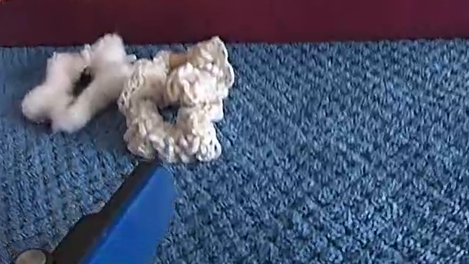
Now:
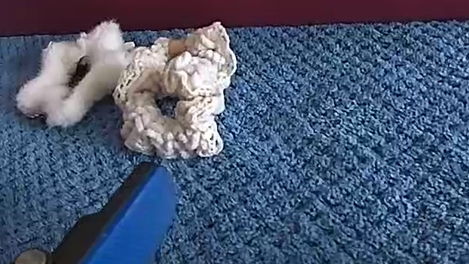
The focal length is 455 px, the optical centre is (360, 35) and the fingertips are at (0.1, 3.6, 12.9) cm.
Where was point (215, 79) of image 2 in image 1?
[214, 90]
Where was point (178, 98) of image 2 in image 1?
[179, 106]
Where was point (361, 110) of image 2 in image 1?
[351, 120]
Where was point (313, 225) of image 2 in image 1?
[305, 222]
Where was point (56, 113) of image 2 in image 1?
[61, 119]
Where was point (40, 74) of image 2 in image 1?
[45, 83]
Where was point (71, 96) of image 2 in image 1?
[75, 104]
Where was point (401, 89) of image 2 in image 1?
[389, 101]
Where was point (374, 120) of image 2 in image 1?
[363, 129]
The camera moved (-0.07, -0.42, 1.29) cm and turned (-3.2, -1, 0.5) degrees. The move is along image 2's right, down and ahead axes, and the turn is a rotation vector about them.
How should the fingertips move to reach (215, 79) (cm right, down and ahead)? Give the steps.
Match in image 1: (214, 90)
Lens distortion: small
With the camera's turn undone = (214, 90) rotated by (3.2, 1, -0.5) degrees = (224, 65)
Disparity in y = 65 - 79 = -14 px
Pixels from centre = 65 - 35 = 30 px
Depth = (focal length * move down - pixels from centre * move ahead) / disparity = (455 * (-0.42) - 30 * 1.29) / (-14) = (-191.1 - 38.7) / (-14) = -229.8 / (-14) = 16.4 cm
Right of the camera ~ -5.4 cm
Down from the camera ~ 1.7 cm
From the fingertips = (right, down, depth) - fingertips = (-5.4, 1.7, 16.4) - (0.1, 3.6, 12.9) = (-5.5, -1.9, 3.5) cm
Between the fingers? no
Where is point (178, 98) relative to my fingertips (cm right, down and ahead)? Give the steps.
Match in image 1: (179, 106)
Lens distortion: too large to triangulate
Depth by eye ~ 17.6 cm
Right of the camera ~ -7.5 cm
Down from the camera ~ 2.6 cm
From the fingertips = (right, down, depth) - fingertips = (-7.5, 2.6, 17.6) - (0.1, 3.6, 12.9) = (-7.6, -1.0, 4.7) cm
Between the fingers? no
